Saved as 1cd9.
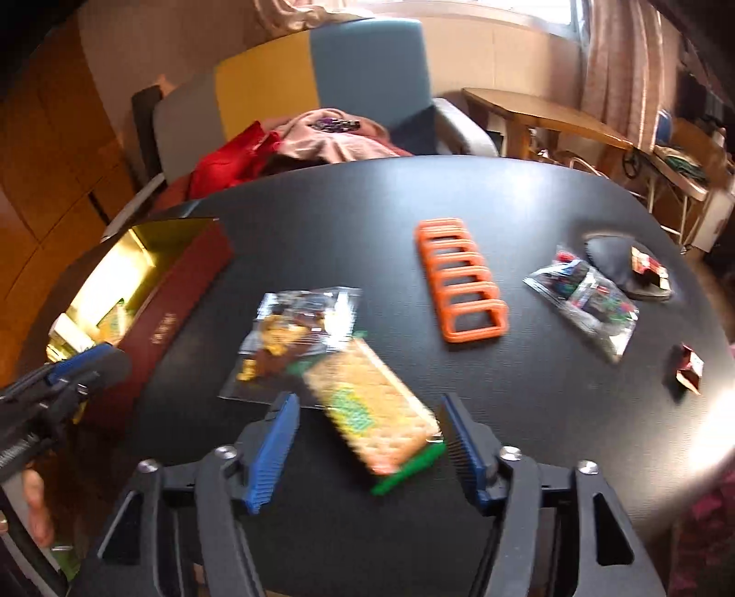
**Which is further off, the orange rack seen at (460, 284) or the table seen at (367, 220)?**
the table

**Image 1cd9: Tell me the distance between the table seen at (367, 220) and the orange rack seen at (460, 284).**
150 millimeters

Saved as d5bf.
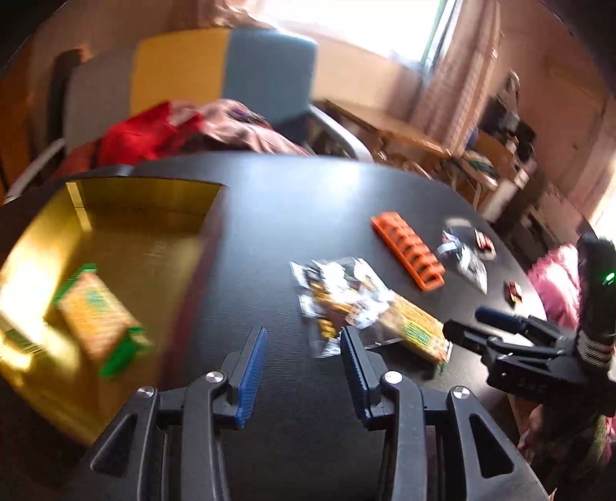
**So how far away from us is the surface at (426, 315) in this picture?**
229 millimeters

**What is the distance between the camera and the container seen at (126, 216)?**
252 millimeters

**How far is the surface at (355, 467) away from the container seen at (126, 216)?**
384 millimeters

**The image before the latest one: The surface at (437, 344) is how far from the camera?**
208 millimeters

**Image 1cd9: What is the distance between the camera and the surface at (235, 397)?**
200 millimeters

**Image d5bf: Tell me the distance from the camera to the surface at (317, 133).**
1207 millimeters

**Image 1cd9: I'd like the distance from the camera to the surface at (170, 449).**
179 millimeters

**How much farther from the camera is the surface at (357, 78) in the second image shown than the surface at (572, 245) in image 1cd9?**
756 millimeters

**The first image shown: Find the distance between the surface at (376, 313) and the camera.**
233 millimeters

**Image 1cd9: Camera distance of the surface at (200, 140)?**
796 millimeters

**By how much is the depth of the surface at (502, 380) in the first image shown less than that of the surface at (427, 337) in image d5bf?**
28 millimeters

